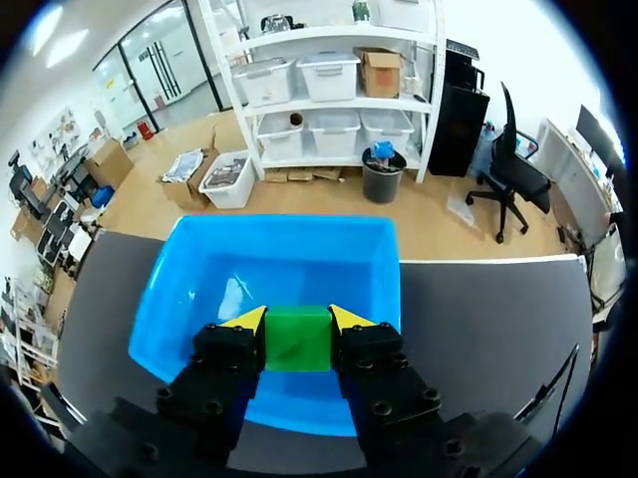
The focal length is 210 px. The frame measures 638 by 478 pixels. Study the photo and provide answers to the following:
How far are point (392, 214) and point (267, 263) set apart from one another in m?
1.05

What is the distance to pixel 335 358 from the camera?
0.09m

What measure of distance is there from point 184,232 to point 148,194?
6.842 ft

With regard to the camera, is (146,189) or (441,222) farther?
(146,189)

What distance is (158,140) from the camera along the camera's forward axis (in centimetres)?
250.0

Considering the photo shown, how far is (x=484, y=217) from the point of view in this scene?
1003 mm

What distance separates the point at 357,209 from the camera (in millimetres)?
1195

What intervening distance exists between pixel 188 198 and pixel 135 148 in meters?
2.98

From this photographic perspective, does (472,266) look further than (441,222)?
No

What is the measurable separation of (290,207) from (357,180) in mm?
469

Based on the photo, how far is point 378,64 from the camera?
70.8 centimetres

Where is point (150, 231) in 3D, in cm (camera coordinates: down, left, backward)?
(-1.0, 126.9, -135.9)

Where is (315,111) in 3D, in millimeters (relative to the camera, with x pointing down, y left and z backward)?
(-765, -51, -1168)

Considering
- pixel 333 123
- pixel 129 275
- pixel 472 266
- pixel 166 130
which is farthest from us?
pixel 166 130

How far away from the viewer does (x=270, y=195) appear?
1374 millimetres

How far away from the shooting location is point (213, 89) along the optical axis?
2320 millimetres

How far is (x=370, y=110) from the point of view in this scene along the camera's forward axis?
3.791 feet

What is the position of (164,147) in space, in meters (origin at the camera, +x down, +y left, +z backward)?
(-1.161, 1.941, -2.227)

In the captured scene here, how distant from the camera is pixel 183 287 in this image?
0.21 m

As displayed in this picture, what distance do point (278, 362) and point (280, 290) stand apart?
12.4 centimetres

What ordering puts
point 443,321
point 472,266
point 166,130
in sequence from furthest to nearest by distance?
point 166,130 > point 472,266 > point 443,321

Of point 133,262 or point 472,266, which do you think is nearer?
point 472,266

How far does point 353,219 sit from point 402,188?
4.031 ft
